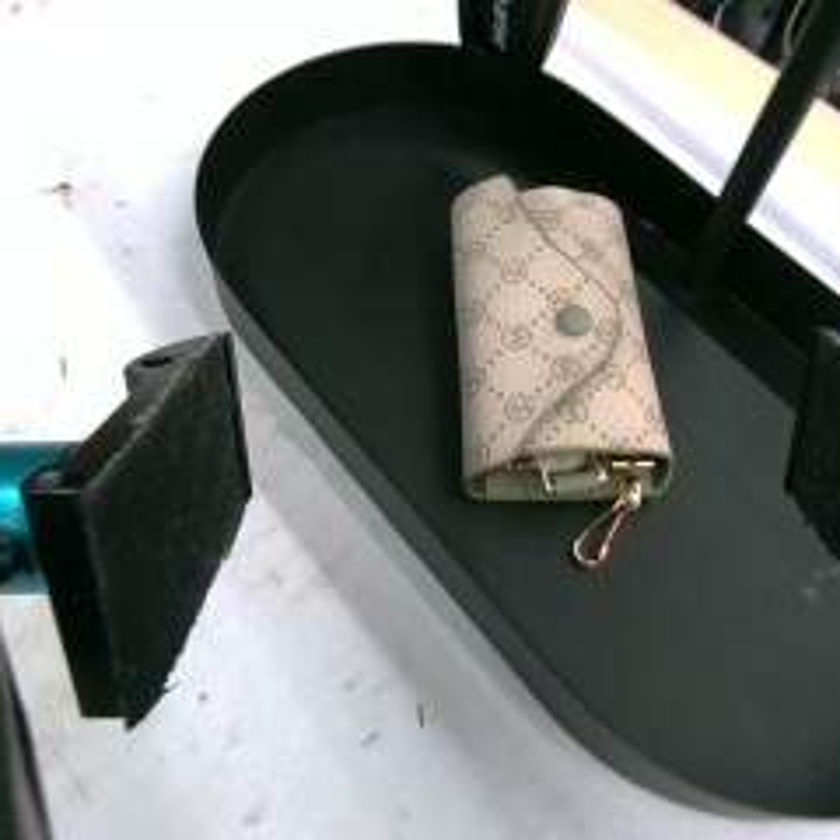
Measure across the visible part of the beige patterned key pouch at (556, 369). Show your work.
Physical span: about 5.7 cm
Opposite edges: (461, 375), (650, 365)
Span in pixels = sqrt((650 - 461)^2 + (375 - 365)^2) = 189 px
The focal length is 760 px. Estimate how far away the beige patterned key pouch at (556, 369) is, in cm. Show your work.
Depth = focal length * physical span / span in pixels = 760 * 5.7 / 189 = 22.9 cm
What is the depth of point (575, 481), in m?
0.217
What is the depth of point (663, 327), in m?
0.269
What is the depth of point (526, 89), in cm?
29.2
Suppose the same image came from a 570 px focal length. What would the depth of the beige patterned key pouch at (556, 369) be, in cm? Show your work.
Depth = focal length * physical span / span in pixels = 570 * 5.7 / 189 = 17.2 cm
